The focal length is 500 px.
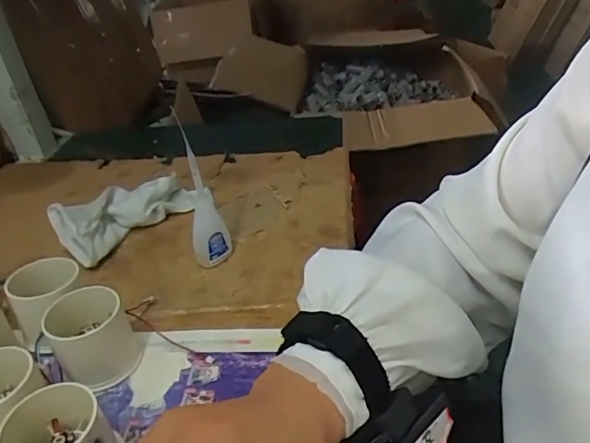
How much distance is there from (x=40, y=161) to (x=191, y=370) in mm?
452

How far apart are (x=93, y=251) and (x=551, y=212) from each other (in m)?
0.367

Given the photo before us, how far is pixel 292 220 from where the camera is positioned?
495 mm

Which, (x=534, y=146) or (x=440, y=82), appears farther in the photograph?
(x=440, y=82)

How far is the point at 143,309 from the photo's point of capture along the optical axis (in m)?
0.401

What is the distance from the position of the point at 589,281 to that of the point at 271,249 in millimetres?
283

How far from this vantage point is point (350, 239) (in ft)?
1.540

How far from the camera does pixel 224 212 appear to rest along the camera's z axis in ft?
1.698

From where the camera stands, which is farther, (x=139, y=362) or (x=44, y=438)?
(x=139, y=362)

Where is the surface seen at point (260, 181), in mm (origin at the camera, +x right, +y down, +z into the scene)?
(-39, -46, 563)

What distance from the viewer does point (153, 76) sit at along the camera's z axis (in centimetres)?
114.8

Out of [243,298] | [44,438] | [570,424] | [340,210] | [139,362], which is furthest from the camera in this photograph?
[340,210]

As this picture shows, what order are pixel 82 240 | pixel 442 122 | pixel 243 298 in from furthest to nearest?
pixel 442 122
pixel 82 240
pixel 243 298

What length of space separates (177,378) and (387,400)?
0.497 feet

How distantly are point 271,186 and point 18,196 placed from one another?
30.0 cm

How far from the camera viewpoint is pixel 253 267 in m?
0.439

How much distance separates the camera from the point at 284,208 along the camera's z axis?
20.29 inches

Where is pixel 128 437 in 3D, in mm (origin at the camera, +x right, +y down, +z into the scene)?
(-104, 134, 308)

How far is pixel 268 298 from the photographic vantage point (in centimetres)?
40.0

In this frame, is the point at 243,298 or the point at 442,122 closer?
the point at 243,298

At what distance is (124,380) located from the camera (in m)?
0.344

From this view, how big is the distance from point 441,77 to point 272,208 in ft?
4.895

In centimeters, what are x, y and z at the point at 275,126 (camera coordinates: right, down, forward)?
(-2.8, -13.4, 69.8)
